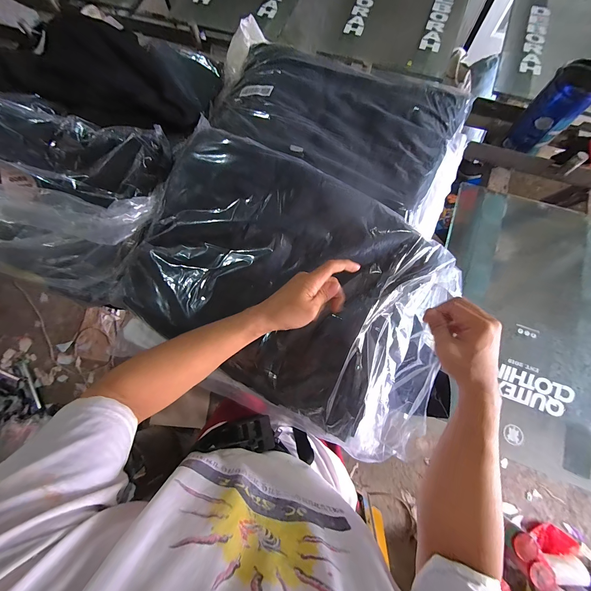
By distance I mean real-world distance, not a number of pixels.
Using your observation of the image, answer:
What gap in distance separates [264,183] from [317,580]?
52.7 centimetres

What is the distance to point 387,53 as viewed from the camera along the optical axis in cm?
83.4

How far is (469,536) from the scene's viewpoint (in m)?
0.295

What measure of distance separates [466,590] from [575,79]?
90.5 centimetres

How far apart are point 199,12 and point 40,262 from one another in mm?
1100

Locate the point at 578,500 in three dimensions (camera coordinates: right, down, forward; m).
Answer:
(1.463, 1.059, 1.322)

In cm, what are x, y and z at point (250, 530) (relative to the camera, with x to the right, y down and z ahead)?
(-4.7, 24.6, 26.7)

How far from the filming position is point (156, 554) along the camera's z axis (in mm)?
198

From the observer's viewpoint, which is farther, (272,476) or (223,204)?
(223,204)

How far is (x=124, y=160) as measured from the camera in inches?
21.36

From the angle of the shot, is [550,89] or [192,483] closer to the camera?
[192,483]

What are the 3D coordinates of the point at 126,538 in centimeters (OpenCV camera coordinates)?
(-13.0, 18.6, 19.6)

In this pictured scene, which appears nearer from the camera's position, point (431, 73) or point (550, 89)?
point (550, 89)

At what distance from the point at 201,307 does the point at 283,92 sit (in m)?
0.522

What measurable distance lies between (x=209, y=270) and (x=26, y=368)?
5.908 feet

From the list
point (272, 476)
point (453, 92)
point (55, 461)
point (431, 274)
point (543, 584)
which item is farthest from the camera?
point (543, 584)

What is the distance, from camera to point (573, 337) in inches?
21.59

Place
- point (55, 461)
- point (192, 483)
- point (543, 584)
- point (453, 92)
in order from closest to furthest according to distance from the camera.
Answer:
point (55, 461) < point (192, 483) < point (453, 92) < point (543, 584)

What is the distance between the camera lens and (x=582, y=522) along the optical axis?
4.303 feet

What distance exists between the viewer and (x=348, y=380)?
42.2 cm

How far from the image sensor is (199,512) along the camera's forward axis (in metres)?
0.258

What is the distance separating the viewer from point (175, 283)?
470 millimetres

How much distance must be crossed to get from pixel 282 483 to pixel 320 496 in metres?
0.061
